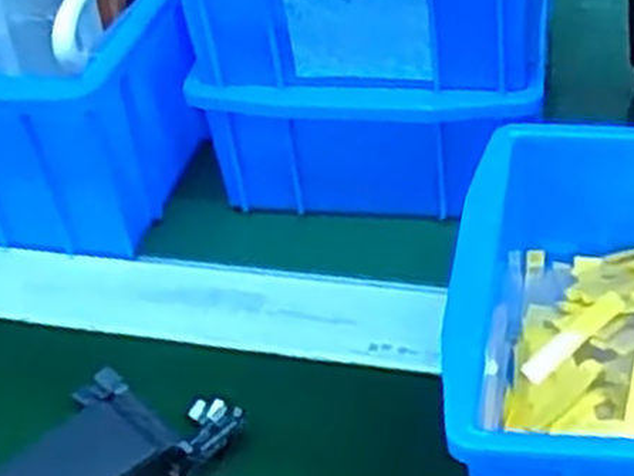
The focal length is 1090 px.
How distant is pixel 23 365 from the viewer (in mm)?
390

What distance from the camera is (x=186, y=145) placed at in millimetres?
463

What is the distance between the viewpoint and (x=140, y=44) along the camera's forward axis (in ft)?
1.337

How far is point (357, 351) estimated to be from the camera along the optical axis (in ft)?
1.238

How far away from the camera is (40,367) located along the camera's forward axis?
388 mm

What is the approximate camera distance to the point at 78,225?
423 mm

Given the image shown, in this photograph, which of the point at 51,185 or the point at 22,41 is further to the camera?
the point at 22,41

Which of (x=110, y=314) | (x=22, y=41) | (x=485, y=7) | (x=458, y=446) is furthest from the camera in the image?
(x=22, y=41)

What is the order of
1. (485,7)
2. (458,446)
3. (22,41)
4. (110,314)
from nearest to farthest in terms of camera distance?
(458,446) < (485,7) < (110,314) < (22,41)

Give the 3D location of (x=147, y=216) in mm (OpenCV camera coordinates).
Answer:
(-67, -9, 438)

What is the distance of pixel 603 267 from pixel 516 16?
3.53 inches

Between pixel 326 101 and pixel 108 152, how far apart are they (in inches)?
3.18

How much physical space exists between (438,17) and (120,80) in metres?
0.118

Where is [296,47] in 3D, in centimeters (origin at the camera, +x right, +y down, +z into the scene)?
(-0.7, -6.8, 38.7)

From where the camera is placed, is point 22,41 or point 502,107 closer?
point 502,107

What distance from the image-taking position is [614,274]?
359 millimetres

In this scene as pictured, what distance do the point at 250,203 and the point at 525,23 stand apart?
137mm

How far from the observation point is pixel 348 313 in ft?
1.290

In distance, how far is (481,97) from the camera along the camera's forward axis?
381 mm

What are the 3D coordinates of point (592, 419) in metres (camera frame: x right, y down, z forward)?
(0.079, 0.052, 0.311)

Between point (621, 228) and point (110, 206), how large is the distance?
0.616ft

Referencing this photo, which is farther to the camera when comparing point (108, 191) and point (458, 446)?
point (108, 191)

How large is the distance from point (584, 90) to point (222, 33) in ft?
0.860
